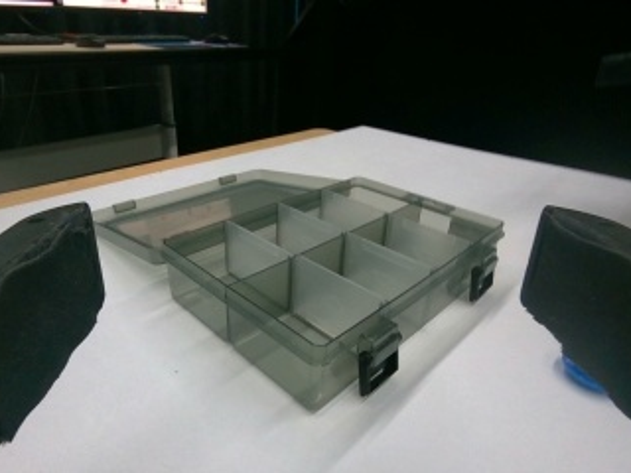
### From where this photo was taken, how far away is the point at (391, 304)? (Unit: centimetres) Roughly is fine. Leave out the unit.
21

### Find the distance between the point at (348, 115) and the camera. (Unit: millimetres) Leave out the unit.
1352

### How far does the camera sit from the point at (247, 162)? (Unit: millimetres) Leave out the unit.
544

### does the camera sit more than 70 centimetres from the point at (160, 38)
Yes

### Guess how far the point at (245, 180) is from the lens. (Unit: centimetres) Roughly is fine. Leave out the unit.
47

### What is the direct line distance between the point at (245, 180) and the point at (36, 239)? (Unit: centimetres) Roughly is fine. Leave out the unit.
40

